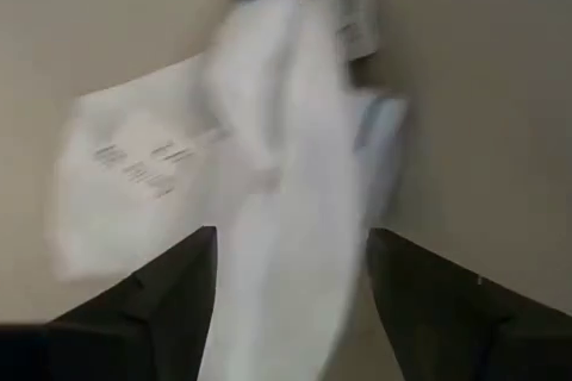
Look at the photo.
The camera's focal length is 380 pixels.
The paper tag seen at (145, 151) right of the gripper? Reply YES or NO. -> NO
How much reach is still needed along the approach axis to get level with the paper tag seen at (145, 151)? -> It's 12.4cm.
